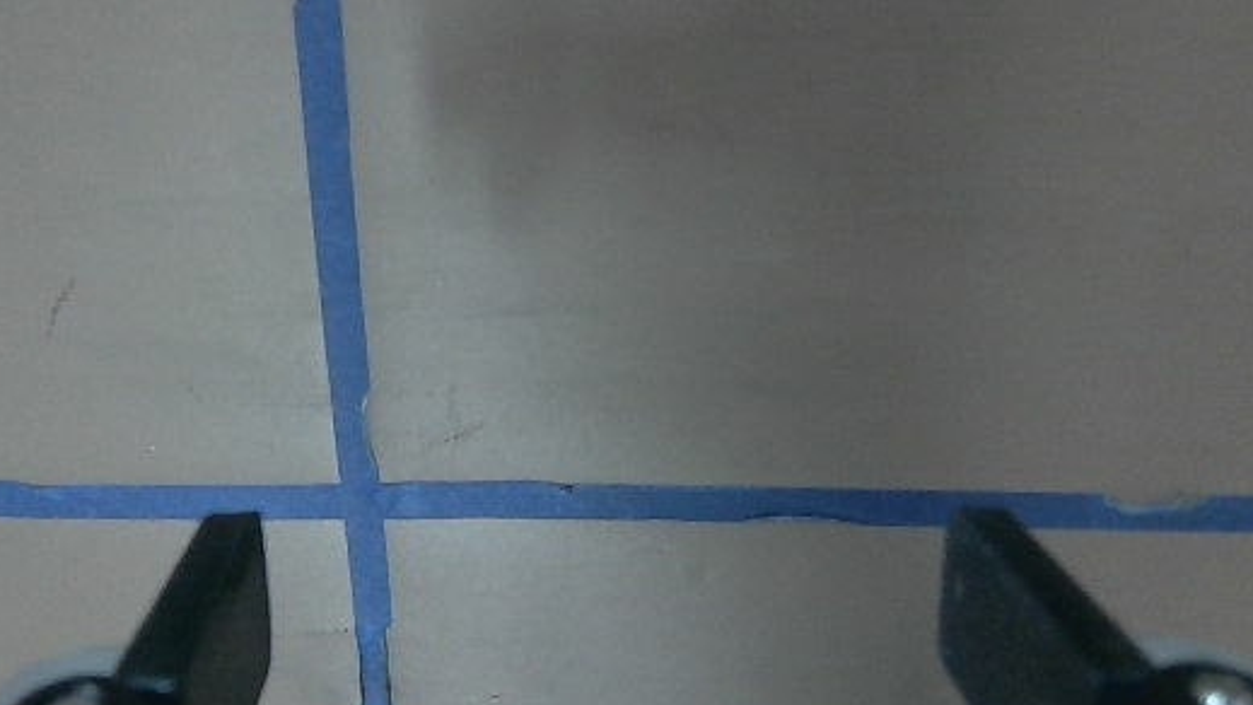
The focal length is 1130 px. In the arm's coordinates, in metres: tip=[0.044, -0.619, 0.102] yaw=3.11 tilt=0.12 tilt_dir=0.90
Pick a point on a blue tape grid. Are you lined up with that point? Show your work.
Blue tape grid: at (334, 172)
Spot straight below the gripper: (613, 297)
Gap right in the image ≈ -0.063 m
Gap up in the image ≈ 0.030 m
Image right, in the arm's axes = (cos(yaw), sin(yaw)) = (cos(3.11), sin(3.11)) = (-1.000, 0.032)
Image up, in the arm's axes = (-sin(yaw), cos(yaw)) = (-0.032, -1.000)
Move = gap right × image right + gap up × image up = -0.063 × (-1.000, 0.032) + 0.030 × (-0.032, -1.000) = (0.062, -0.032) m
Goal = tip + move = (0.044, -0.619) + (0.062, -0.032) = (0.106, -0.651) m
Length of the move = √(0.062² + (-0.032)²) = 0.070 m
Lined up (within 0.02 m)? 0.070 ≥ 0.02, so no
